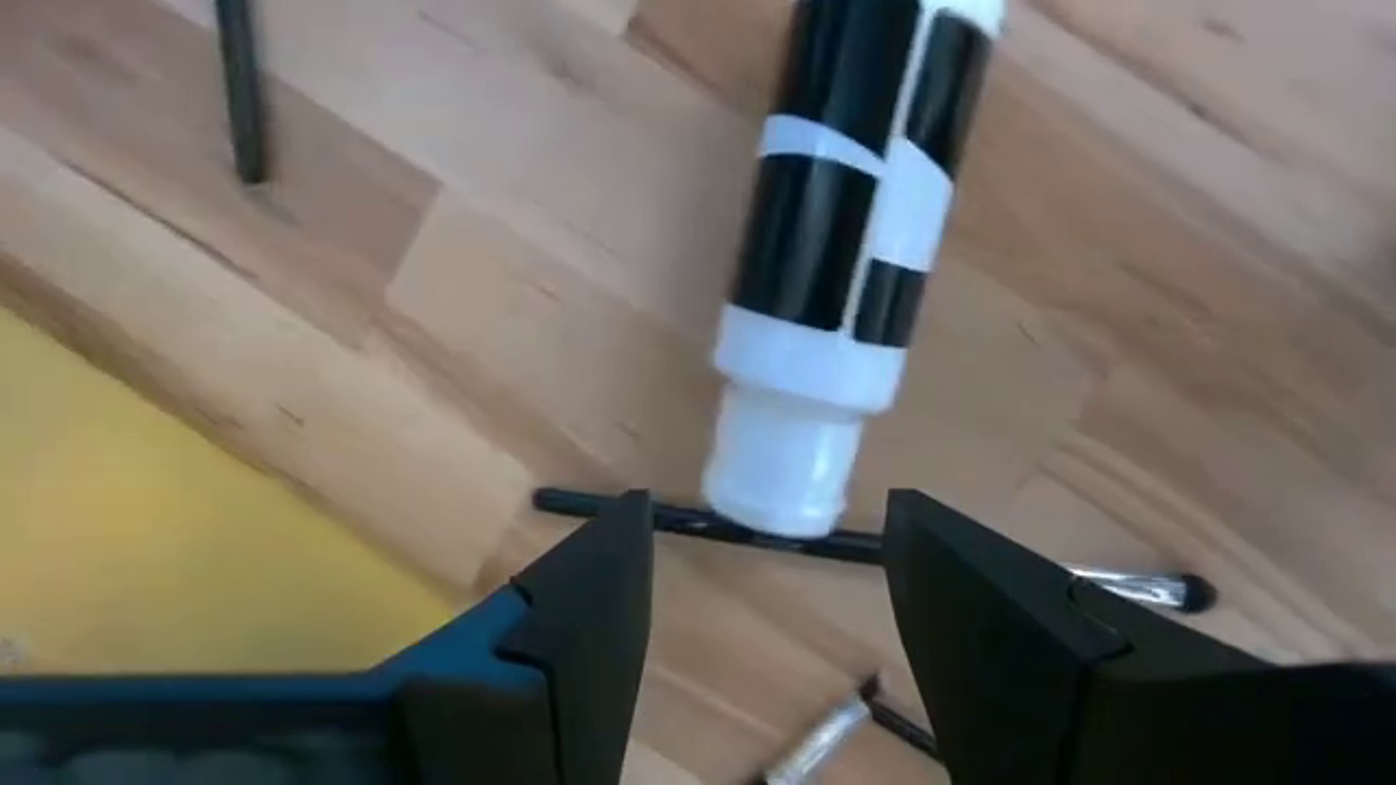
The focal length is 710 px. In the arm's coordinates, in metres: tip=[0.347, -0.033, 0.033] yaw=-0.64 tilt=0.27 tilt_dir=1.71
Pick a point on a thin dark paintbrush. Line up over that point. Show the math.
Thin dark paintbrush: pixel (683, 522)
Where the gripper would land: (789, 483)
Offset right in the picture ≈ -0.026 m
Offset up in the picture ≈ -0.019 m
Picture right, in the arm's axes = (cos(yaw), sin(yaw)) = (cos(-0.64), sin(-0.64)) = (0.802, -0.597)
Picture up, in the arm's axes = (-sin(yaw), cos(yaw)) = (0.597, 0.802)
Move = offset right * picture right + offset up * picture up = -0.026 * (0.802, -0.597) + (-0.019) * (0.597, 0.802) = (-0.032, 0.000) m
Target = tip + move = (0.347, -0.033) + (-0.032, 0.000) = (0.315, -0.033) m
Length of the move = sqrt((-0.032)^2 + 0.000^2) = 0.032 m
Lined up to begin with (within 0.02 m)? 0.032 >= 0.02, so no
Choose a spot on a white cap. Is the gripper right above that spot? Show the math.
White cap: pixel (784, 454)
Where the gripper would land: (789, 483)
Offset right in the picture ≈ -0.001 m
Offset up in the picture ≈ 0.005 m
Picture right, in the arm's axes = (cos(yaw), sin(yaw)) = (cos(-0.64), sin(-0.64)) = (0.802, -0.597)
Picture up, in the arm's axes = (-sin(yaw), cos(yaw)) = (0.597, 0.802)
Move = offset right * picture right + offset up * picture up = -0.001 * (0.802, -0.597) + 0.005 * (0.597, 0.802) = (0.002, 0.005) m
Target = tip + move = (0.347, -0.033) + (0.002, 0.005) = (0.349, -0.028) m
Length of the move = sqrt(0.002^2 + 0.005^2) = 0.005 m
Lined up (within 0.02 m)? 0.005 < 0.02, so yes
